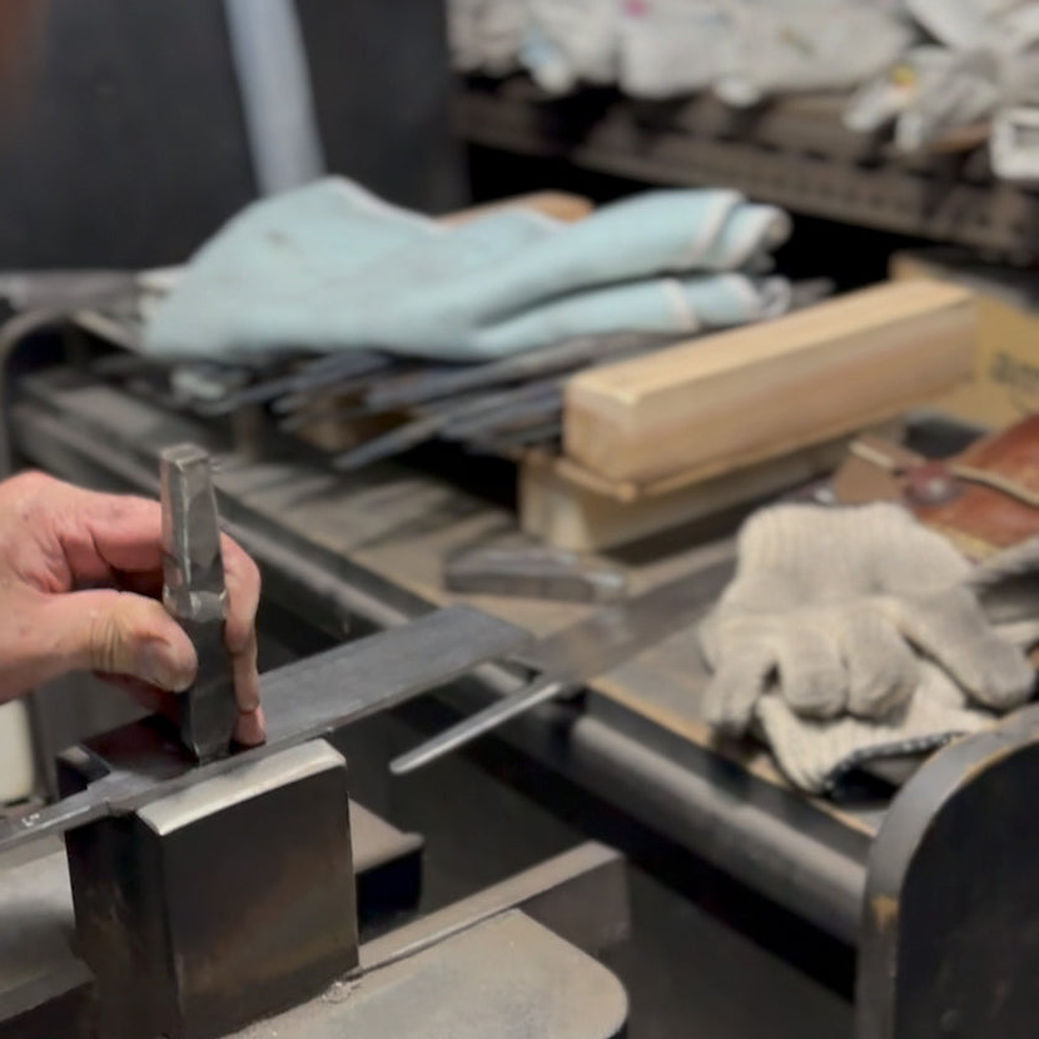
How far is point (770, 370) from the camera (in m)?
1.055
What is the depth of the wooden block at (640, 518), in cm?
108.7
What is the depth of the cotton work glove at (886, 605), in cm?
85.4
